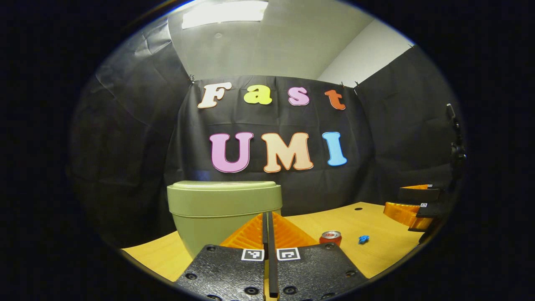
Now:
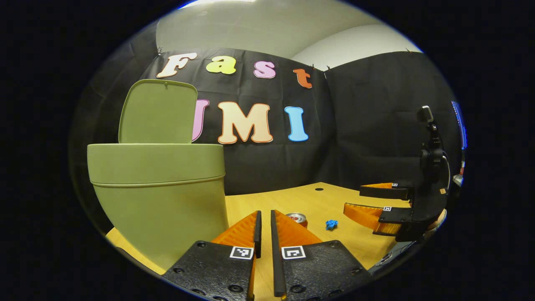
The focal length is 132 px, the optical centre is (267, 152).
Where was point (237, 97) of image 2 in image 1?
[277, 128]
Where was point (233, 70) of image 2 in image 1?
[269, 100]
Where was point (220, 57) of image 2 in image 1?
[255, 87]
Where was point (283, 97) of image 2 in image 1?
[319, 123]
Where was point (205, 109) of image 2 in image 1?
[250, 141]
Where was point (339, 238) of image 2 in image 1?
[366, 253]
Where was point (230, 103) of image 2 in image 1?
[272, 135]
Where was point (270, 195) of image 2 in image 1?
[312, 216]
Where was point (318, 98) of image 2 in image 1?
[352, 117]
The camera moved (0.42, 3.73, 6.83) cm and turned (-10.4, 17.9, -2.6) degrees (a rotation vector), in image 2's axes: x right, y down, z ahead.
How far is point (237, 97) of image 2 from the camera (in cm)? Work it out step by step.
In image 1: (277, 128)
Lens distortion: too large to triangulate
Estimated depth ≈ 75.6 cm
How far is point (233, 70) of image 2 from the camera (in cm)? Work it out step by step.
In image 1: (269, 100)
Lens distortion: too large to triangulate
Estimated depth ≈ 76.0 cm
